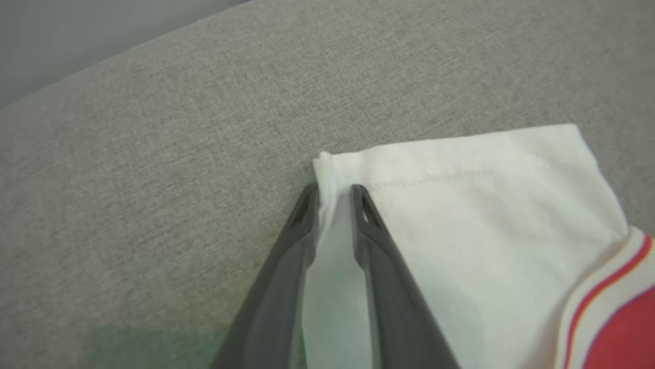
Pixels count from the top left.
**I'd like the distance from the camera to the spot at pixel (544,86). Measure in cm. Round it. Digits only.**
12

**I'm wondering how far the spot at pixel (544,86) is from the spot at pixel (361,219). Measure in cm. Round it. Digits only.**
12

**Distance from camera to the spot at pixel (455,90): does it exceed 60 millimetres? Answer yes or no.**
yes

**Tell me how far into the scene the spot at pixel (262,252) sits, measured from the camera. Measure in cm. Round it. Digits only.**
9

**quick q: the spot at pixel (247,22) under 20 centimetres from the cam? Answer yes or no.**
yes

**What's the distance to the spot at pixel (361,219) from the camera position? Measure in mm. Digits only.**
86

